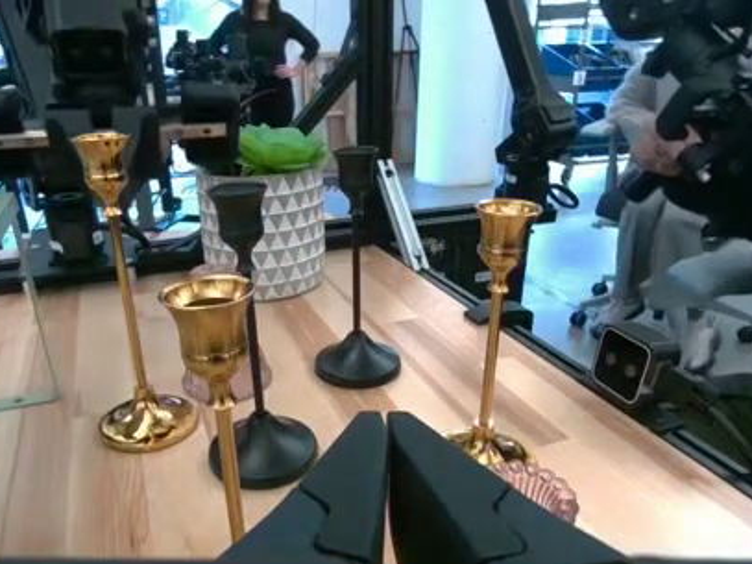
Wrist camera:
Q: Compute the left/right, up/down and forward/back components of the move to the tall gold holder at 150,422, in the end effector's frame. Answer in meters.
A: 0.135 left / 0.135 down / 0.265 forward
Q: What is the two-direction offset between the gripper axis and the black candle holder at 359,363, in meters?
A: 0.009 right / 0.121 down
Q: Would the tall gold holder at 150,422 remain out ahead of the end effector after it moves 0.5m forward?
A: No.
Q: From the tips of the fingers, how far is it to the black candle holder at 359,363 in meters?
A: 0.358
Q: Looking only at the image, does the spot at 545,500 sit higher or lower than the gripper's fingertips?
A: Lower.
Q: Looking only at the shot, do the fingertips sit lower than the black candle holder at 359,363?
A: Yes.
